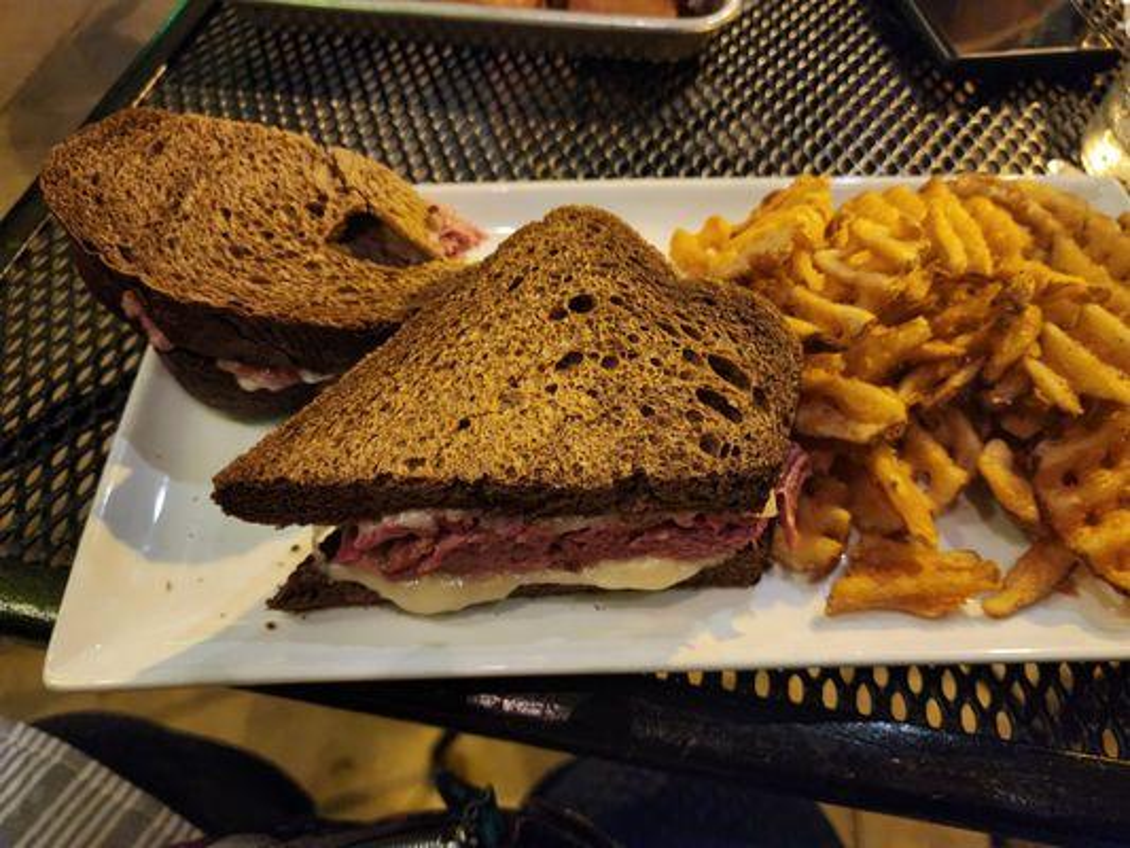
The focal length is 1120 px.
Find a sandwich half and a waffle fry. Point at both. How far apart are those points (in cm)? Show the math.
Sandwich half: at (539, 433), depth: about 24.6 cm
Waffle fry: at (1090, 492), depth: about 25.1 cm
Offset across the image: about 12.4 cm
Depth offset = 25.1 - 24.6 = 0.5 cm
Distance = sqrt(offset across the image^2 + depth offset^2) = sqrt(12.4^2 + 0.5^2) = 12.4 cm
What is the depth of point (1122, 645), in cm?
25.0
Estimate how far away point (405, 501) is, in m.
0.248
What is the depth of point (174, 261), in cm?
28.5
